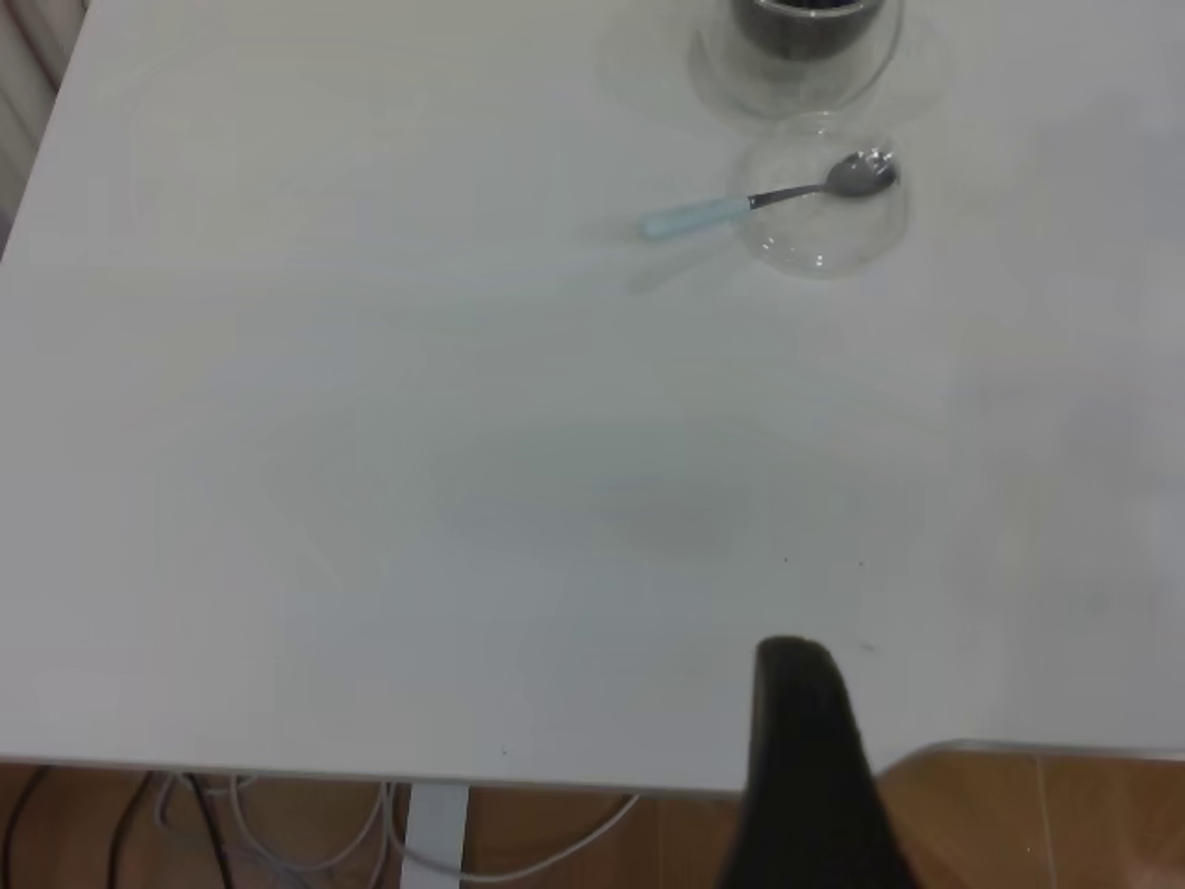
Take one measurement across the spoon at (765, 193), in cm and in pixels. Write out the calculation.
Physical size ≈ 13.0 cm
Opposite edges: (640, 220), (894, 167)
Size in pixels = √((894 − 640)² + (220 − 167)²) = 259 px
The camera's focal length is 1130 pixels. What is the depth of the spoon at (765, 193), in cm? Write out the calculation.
Distance = focal length × physical size / size in pixels = 1130 × 13.0 / 259 = 56.7 cm
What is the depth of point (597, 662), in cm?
47.1
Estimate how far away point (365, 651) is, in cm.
47.5
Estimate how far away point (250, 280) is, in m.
0.552
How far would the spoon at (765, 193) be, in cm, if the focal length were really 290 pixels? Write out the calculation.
Distance = focal length × physical size / size in pixels = 290 × 13.0 / 259 = 14.6 cm
